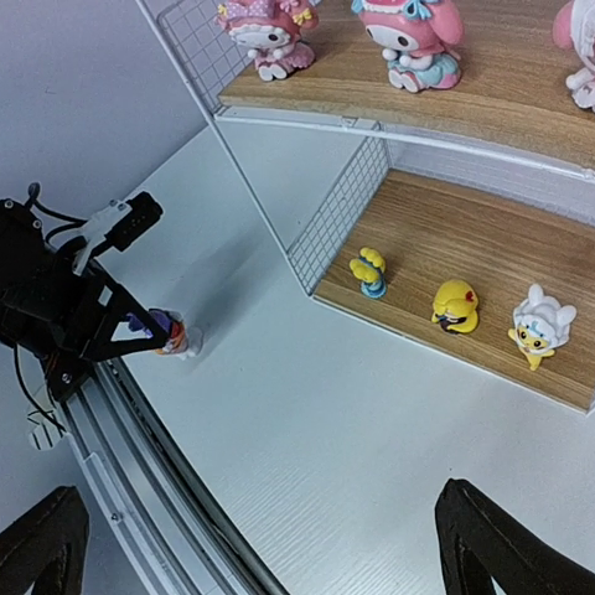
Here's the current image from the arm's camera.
Query: Is a rightward move in the image the correct choice for getting from the pink-and-white toy at <264, 25> to the bottom tier?
Result: yes
Query: Suppose the frame gets spun around a half turn. Would the bottom tier then be to the right or left of the pink-and-white toy at <264, 25>?
Result: left
Query: A puck slides from the pink toy at <415, 31> horizontally toward the left border of the image. Will it go over the image's central vertical line?
Result: yes
Query: Scanning this image right to left, as in Arabic, would you reach the pink toy at <415, 31> before or after the centre?
Result: before
